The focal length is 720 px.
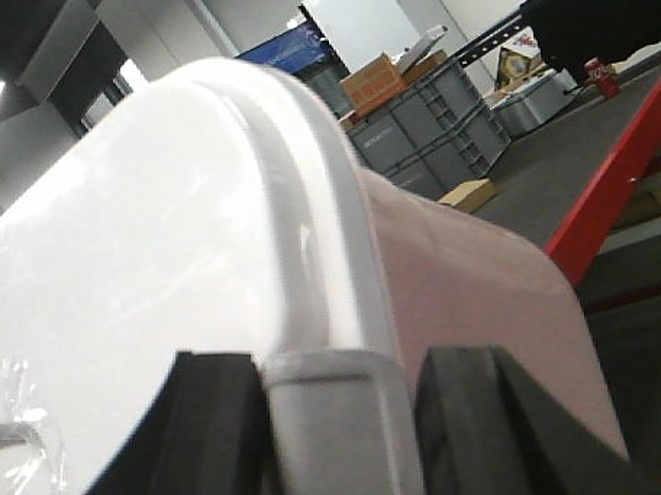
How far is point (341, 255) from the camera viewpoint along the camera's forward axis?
122 millimetres

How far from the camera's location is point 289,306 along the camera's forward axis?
115mm

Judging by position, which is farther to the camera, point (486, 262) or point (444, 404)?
point (486, 262)

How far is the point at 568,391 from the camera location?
0.255 m

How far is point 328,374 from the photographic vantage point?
0.104m

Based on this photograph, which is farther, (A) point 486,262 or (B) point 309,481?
(A) point 486,262

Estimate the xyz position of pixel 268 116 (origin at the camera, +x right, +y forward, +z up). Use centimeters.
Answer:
(-1.3, 15.5, 2.9)

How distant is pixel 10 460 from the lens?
17.9cm

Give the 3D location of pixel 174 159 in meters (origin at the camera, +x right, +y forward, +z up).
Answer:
(-0.035, 0.162, 0.020)

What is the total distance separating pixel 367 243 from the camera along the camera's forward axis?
130 millimetres

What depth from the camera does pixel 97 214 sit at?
0.179 m

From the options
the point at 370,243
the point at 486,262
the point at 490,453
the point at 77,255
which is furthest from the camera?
the point at 486,262

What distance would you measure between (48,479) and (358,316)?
0.097 metres

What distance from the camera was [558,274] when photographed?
0.934 feet

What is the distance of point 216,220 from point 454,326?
0.223 ft

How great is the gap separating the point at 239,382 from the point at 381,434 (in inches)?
0.84

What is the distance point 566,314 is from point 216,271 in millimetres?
171

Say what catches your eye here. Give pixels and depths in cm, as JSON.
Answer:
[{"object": "flat lid", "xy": [89, 287], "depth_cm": 17.3}]
